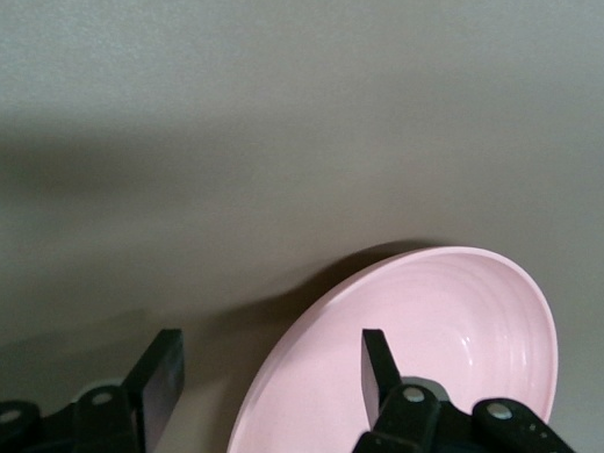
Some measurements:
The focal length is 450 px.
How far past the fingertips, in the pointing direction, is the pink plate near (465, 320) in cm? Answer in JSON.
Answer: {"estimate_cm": 8.0}
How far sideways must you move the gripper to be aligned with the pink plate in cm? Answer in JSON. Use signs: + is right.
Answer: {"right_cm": 10.1}
